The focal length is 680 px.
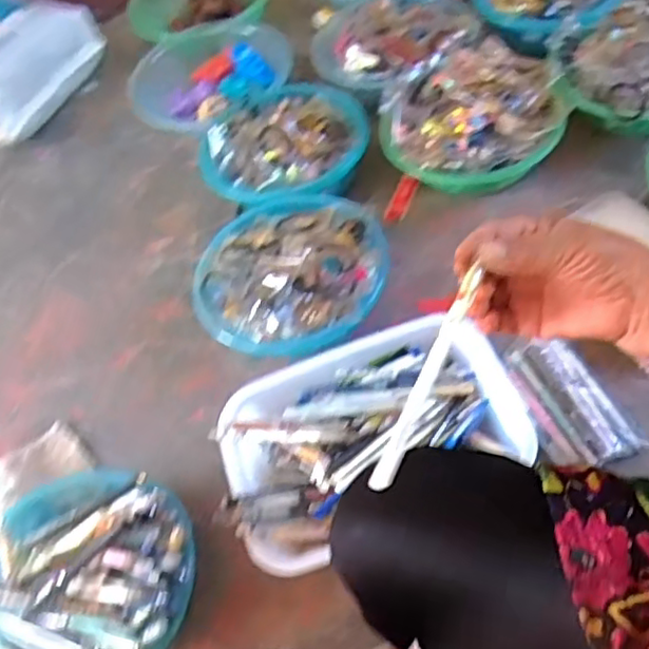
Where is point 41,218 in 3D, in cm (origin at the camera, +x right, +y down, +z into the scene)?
(-42.9, -15.9, 115.8)

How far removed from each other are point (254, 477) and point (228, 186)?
416 millimetres

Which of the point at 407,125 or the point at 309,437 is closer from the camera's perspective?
the point at 309,437

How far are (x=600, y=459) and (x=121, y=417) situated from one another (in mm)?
548

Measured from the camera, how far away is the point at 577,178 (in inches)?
36.01

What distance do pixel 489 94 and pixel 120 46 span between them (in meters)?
0.796

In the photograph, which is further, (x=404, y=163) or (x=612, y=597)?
(x=404, y=163)

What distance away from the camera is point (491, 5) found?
1037 mm

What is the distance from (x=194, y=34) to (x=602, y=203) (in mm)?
726

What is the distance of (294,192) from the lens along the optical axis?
901 mm

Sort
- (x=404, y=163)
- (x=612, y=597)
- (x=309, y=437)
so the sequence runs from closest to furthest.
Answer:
(x=612, y=597), (x=309, y=437), (x=404, y=163)

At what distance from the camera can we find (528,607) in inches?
17.38

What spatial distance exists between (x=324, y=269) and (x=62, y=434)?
0.364 metres

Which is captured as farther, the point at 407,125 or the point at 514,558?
the point at 407,125

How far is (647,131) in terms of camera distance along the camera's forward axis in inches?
34.37

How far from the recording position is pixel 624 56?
34.82 inches

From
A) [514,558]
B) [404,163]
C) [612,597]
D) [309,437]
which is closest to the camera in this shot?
[612,597]

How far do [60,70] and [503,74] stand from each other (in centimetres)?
75.2

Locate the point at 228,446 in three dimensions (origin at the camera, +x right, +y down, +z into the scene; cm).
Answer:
(-9.2, 12.5, 69.8)

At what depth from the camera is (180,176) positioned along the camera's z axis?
1.144 meters

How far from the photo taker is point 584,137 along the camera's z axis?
3.060 feet

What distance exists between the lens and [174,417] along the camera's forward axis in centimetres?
82.1

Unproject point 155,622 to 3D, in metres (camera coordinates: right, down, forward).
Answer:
(-0.139, 0.253, 0.587)
